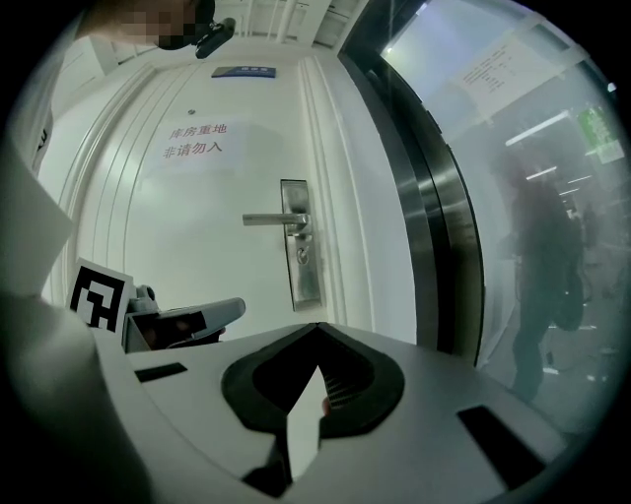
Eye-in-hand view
If you measured straight from the spot at pixel (238, 139) to the spot at pixel (424, 220) with a ruler, what would you get?
60.3cm

Report the depth value at the spot at pixel (232, 169).
32.2cm

In this picture, how far from the camera is the spot at pixel (267, 244)?
33.4cm

